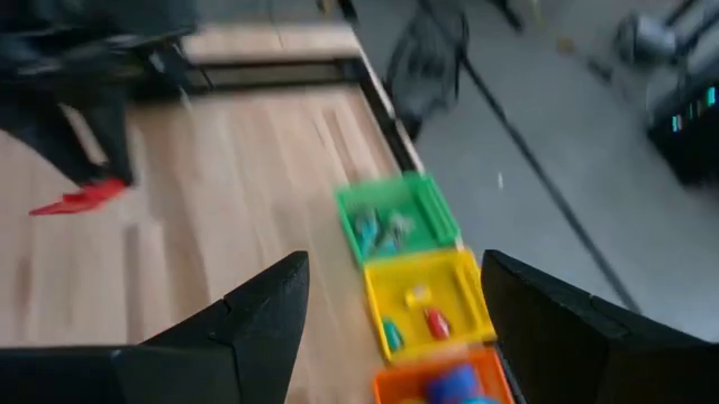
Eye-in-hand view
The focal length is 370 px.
> Is the yellow basket located at (x=440, y=271) left of the claw? Return a boolean.
False
> To head to the yellow basket located at (x=440, y=271), should the orange basket located at (x=400, y=382) move down or up in the image?
Up.
> do the fingertips undershoot the orange basket located at (x=400, y=382) when the gripper goes 10 centimetres forward? Return a boolean.
True
